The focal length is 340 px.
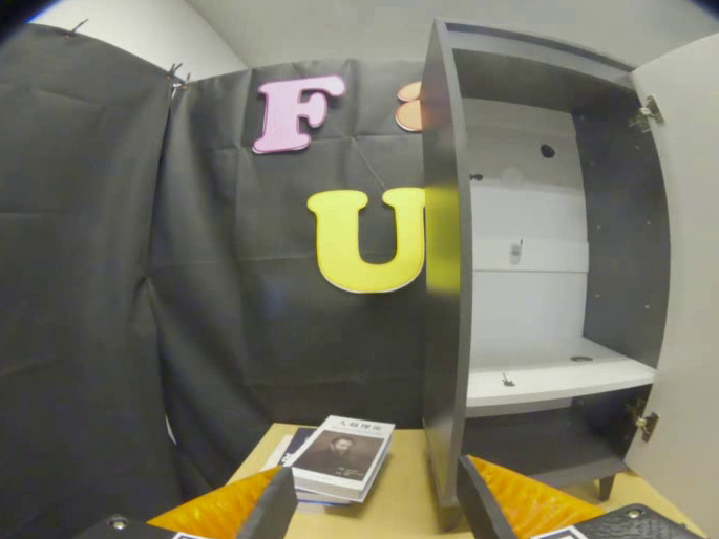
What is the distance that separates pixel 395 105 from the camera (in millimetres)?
959

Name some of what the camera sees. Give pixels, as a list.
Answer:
- dark cabinet (443,238)

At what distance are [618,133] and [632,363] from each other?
526mm

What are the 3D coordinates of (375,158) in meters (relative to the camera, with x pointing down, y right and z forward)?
(-0.376, 0.044, 0.948)

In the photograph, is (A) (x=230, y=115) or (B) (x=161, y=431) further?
(A) (x=230, y=115)

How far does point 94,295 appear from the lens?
0.690m

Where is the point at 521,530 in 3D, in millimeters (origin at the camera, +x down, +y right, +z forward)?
(93, 52, 66)

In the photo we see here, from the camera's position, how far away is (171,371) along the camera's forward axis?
0.853 meters

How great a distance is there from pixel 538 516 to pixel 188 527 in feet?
0.401

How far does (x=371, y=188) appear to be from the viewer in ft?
3.074

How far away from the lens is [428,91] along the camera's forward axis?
54.0 cm

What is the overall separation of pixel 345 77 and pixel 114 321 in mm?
1123

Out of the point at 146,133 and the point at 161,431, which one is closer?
the point at 161,431

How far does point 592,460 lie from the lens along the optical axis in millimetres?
414

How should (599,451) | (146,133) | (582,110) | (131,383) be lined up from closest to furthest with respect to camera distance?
1. (599,451)
2. (582,110)
3. (131,383)
4. (146,133)

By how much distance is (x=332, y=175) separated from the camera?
3.133 ft

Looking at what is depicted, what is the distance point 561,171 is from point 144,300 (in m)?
1.188

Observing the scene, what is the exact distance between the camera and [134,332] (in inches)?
30.62
